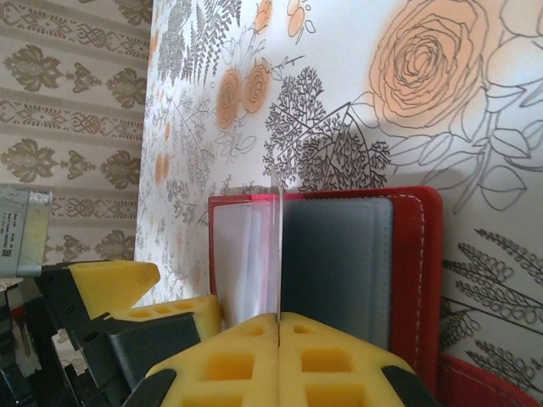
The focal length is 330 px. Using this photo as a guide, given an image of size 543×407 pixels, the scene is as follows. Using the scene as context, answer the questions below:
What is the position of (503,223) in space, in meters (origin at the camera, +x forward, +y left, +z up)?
(0.072, -0.050, -0.004)

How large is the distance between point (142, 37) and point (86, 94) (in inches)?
5.50

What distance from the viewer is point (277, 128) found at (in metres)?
0.16

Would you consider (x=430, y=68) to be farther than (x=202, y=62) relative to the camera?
No

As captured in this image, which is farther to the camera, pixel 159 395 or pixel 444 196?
pixel 444 196

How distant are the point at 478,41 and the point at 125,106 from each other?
595 mm

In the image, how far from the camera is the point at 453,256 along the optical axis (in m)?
0.08

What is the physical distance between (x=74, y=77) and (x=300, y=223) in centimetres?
57.4

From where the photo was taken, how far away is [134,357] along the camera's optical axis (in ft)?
0.45

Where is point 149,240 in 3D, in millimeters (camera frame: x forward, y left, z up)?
(424, 160, -48)

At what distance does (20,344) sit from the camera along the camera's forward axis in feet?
0.48

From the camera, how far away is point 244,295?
151 mm

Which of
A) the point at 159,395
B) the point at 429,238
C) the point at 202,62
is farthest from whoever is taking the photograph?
the point at 202,62

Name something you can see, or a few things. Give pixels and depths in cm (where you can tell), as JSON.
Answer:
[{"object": "red card holder", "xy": [419, 254], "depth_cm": 7.5}, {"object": "thin credit card", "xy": [277, 247]}]

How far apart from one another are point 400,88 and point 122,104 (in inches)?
22.62

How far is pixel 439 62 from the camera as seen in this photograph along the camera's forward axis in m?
0.09

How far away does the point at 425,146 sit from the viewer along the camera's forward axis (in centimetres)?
8.9

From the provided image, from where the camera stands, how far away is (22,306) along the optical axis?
0.17 meters
